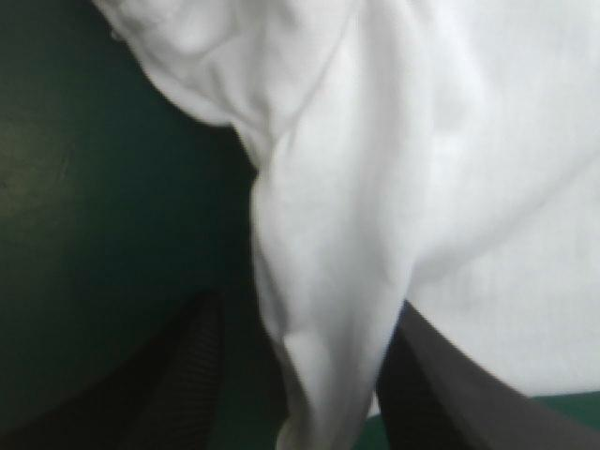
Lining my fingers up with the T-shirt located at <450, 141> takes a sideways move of 3 cm to the right.
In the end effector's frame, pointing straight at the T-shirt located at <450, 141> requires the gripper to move up.
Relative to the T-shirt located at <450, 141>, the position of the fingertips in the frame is lower.
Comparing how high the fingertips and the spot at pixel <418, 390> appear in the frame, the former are higher.
